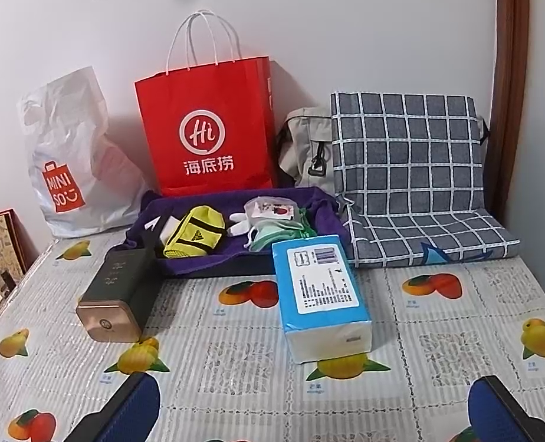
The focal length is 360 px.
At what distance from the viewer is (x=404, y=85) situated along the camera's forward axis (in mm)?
681

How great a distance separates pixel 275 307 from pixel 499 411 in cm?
38.9

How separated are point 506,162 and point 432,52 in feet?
0.95

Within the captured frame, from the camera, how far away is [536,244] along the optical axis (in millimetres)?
595

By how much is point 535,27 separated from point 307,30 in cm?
45.6

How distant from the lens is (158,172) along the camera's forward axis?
69.5 centimetres

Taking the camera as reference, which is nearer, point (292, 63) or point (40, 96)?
point (40, 96)

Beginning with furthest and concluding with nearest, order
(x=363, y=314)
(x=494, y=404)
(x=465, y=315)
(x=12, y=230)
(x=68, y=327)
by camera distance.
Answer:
(x=12, y=230)
(x=68, y=327)
(x=465, y=315)
(x=363, y=314)
(x=494, y=404)

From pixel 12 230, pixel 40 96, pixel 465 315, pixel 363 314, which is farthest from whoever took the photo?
pixel 12 230

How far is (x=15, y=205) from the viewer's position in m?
0.88

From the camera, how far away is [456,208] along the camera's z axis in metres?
0.58

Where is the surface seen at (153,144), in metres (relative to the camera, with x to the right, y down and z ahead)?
(-0.229, -0.151, 0.663)

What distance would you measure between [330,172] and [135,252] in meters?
0.36

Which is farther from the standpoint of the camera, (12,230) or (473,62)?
(12,230)

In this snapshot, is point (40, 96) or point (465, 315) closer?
point (465, 315)

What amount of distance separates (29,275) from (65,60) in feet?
1.55

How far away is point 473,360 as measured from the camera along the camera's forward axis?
1.096ft

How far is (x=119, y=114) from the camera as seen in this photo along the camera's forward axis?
0.74m

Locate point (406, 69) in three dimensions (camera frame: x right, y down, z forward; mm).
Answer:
(260, -319, 664)

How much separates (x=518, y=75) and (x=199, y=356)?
76.9 cm

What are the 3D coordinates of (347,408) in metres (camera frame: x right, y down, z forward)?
(0.070, 0.180, 0.311)

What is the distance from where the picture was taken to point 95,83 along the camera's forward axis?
1.912ft

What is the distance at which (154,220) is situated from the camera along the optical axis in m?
0.64
